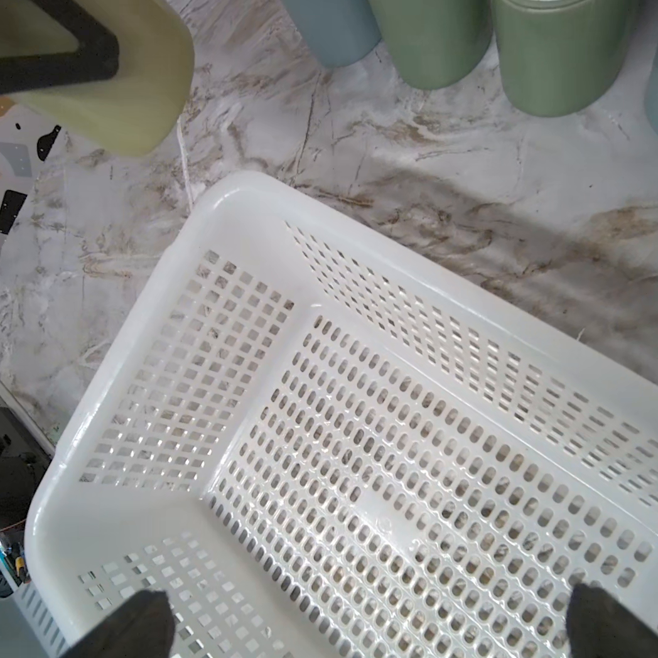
the white lattice basket at 235,191 side relative to gripper (left/right): left
forward gap from fingertips along the gripper's axis to the yellow-green tea canister at 150,90 (m): 0.18
pre-approach fingertip alignment for the yellow-green tea canister at 150,90 (m): 0.11 to the left, then 0.11 up
forward gripper travel left to the white lattice basket at 235,191 (m): 0.20
